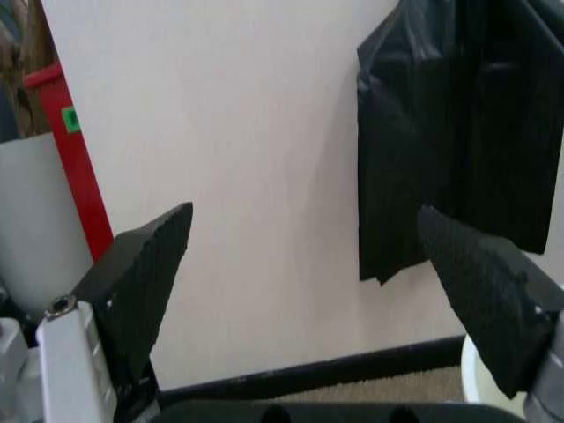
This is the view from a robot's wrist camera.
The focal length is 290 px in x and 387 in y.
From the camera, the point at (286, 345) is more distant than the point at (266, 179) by 0.086 metres.
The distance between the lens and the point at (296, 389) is 0.617 metres.
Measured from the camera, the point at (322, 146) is 0.496 metres away.
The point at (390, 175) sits 0.424 metres from the camera.
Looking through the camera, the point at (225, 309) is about 0.579 metres away.
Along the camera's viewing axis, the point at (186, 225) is 0.118 metres out.
